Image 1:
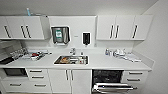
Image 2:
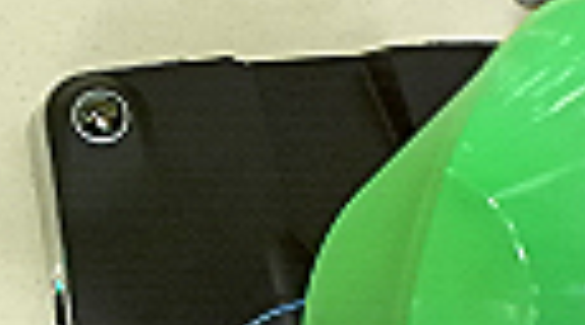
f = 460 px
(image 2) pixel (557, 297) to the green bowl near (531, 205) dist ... 0.038 m
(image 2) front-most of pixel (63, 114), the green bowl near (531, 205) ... The green bowl near (531, 205)
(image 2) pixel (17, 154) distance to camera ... 0.665 m
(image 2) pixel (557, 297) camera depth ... 0.198 m
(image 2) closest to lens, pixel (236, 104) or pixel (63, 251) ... Pixel (63, 251)
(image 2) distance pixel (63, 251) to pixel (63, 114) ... 0.131 m
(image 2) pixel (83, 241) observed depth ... 0.408 m
